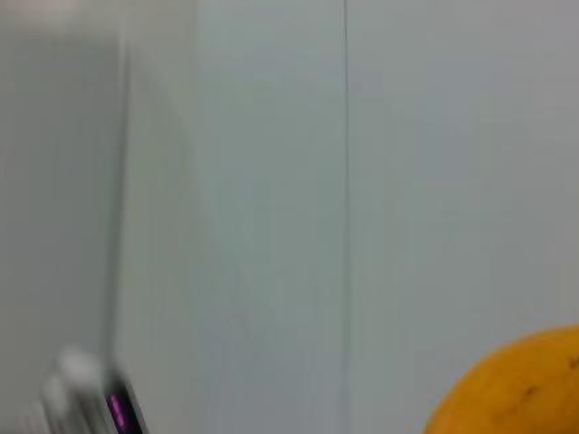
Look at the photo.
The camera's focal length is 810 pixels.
**Question:** What's the distance from my viewpoint to point column 383, row 198?
**Answer:** 68.9 centimetres.

**Question:** quick check: point column 410, row 212 or point column 566, row 128 closer to cam?
**Answer:** Point column 566, row 128.

**Question:** distance point column 360, row 336 and point column 566, row 128
**Answer:** 25.8 centimetres.

**Question:** What's the distance to point column 360, row 336 from the camera position?
**Answer:** 69.8 centimetres.

**Question:** Which is farther out, point column 315, row 183 or point column 101, row 105?
**Answer:** Point column 101, row 105.

**Question:** is point column 58, row 247 further away than 300 centimetres from cam
True or false?
**Answer:** False.

**Question:** Distance between point column 383, row 198 and point column 410, row 212 please
**Answer:** 3.9 centimetres.

**Question:** Let me check the distance from point column 58, row 247 to point column 315, row 183.
**Answer:** 73.2 centimetres.

